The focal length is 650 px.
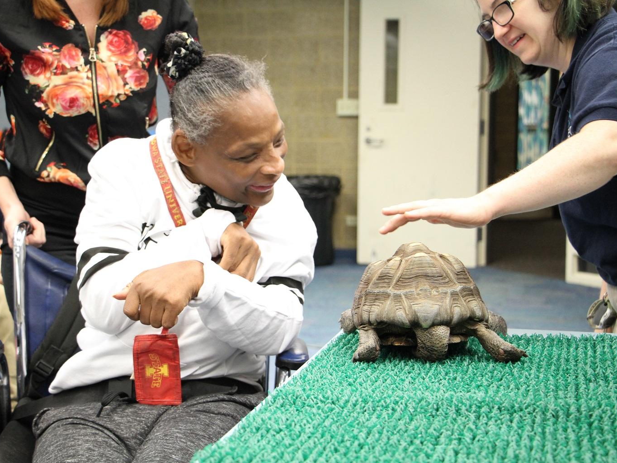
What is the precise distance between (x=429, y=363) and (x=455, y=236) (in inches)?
218

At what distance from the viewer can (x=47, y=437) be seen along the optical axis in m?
1.25

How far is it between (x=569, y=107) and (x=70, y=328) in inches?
53.2

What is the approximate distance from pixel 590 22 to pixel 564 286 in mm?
5003

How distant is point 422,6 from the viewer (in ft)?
21.4

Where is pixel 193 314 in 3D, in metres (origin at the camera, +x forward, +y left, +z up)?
(1.50, 0.26, -0.19)

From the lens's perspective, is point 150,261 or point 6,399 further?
point 6,399

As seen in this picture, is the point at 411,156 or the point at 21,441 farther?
the point at 411,156

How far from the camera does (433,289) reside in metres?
1.44

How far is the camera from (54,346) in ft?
5.45

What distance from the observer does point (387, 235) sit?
700 centimetres

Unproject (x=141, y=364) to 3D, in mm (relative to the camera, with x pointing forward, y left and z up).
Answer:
(1356, 348, -277)

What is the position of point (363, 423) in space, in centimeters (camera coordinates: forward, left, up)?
(103, -9, -30)

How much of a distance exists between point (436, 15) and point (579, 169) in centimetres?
574

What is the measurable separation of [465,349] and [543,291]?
15.2ft

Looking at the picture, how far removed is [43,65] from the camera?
1819 millimetres

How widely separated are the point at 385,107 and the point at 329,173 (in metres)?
1.05

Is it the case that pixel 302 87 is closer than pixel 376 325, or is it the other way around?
pixel 376 325

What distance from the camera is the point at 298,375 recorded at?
129 cm

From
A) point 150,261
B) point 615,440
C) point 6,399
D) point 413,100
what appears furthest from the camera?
point 413,100

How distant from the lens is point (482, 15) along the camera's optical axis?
1.57 metres

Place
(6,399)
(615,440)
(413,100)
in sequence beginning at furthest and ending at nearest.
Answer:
(413,100)
(6,399)
(615,440)

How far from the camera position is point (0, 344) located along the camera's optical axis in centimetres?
168
